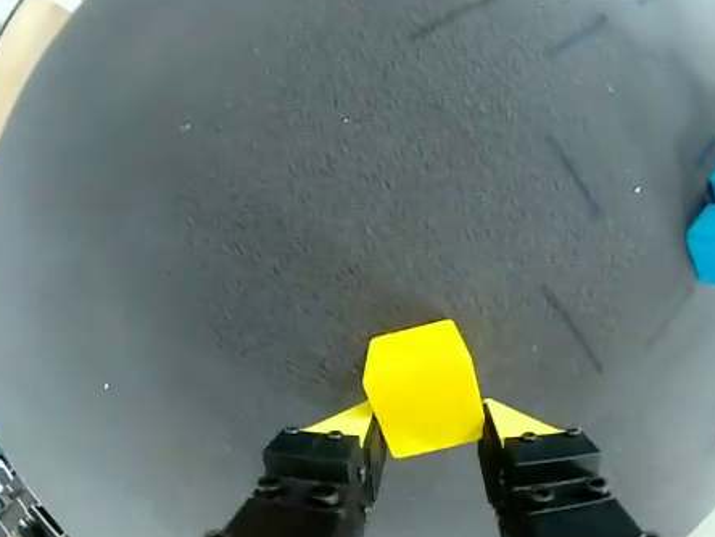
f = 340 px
point (635, 166) camera range: 10 centimeters
measured depth of point (475, 449): 12 centimeters
point (554, 28) / point (624, 499) distance: 26 centimeters
camera depth of point (289, 518): 6 centimeters
